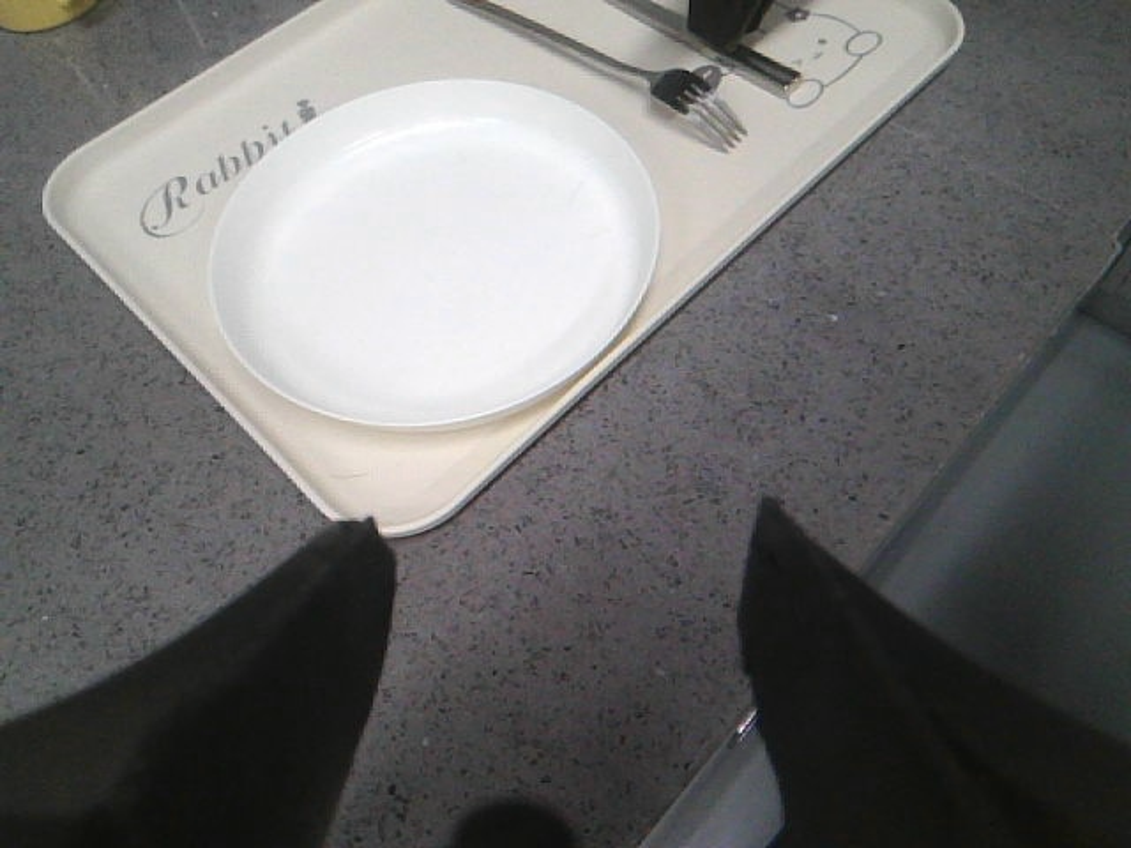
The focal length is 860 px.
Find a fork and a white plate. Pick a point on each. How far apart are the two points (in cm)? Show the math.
Fork: pixel (681, 89), depth ≈ 39.7 cm
White plate: pixel (437, 251), depth ≈ 37.2 cm
Offset across the image ≈ 13.3 cm
Depth offset = 39.7 - 37.2 = 2.5 cm
Distance = √(offset across the image² + depth offset²) = √(13.3² + 2.5²) = 13.5 cm
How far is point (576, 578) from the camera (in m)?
0.296
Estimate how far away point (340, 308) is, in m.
0.359
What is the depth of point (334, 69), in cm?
44.6
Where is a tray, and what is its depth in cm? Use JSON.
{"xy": [135, 198], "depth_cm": 40.5}
